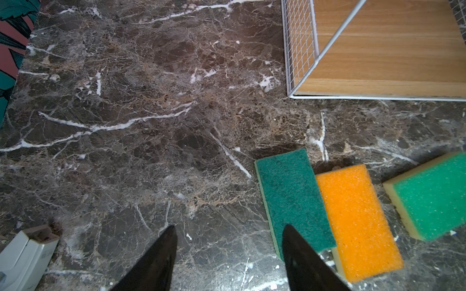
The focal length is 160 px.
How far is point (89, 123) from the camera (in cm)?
24.7
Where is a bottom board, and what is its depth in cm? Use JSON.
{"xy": [390, 50], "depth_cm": 26.3}
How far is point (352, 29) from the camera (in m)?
0.272
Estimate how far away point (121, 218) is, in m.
0.218
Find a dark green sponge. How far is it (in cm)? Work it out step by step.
Pixel: (290, 197)
Opposite edges: (266, 211), (322, 197)
Apparent size = √((322 − 266)² + (211 − 197)²) = 58 px
Real size ≈ 7.4 cm
Depth = focal length × real size ÷ apparent size = 160 × 7.4 ÷ 58 = 20.4 cm
